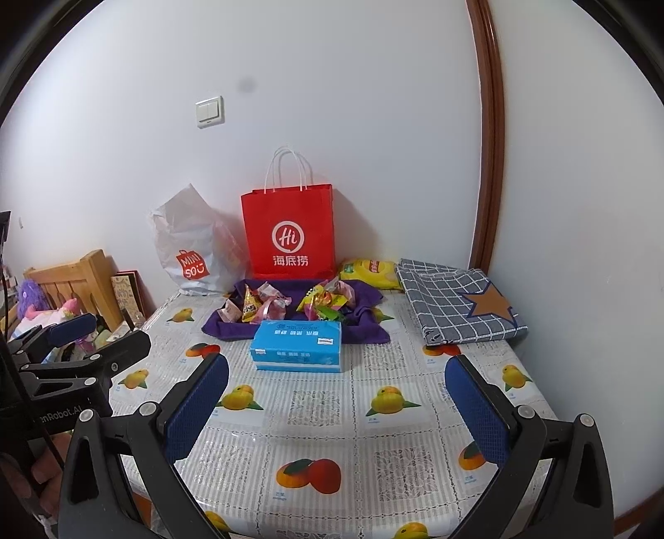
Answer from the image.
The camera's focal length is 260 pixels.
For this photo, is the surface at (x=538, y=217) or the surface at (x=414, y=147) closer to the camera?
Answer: The surface at (x=538, y=217).
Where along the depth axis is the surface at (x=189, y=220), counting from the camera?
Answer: Approximately 0.552 m.
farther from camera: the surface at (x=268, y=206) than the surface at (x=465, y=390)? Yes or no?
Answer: Yes.
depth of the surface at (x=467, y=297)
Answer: Approximately 0.602 m.
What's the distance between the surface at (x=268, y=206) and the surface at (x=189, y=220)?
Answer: Approximately 0.208 m.
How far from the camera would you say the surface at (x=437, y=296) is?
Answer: Approximately 0.610 m.
